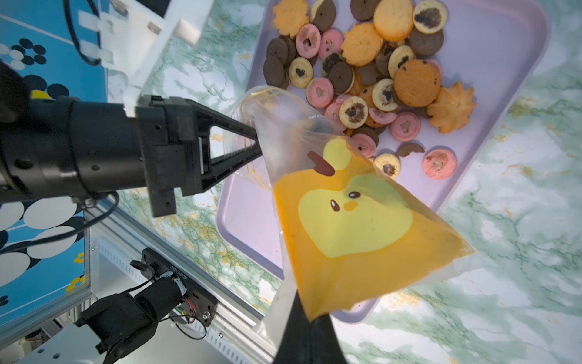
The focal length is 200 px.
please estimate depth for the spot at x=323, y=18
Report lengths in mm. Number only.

226

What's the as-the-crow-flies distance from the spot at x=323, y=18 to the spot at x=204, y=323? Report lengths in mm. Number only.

529

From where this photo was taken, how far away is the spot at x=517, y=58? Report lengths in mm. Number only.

185

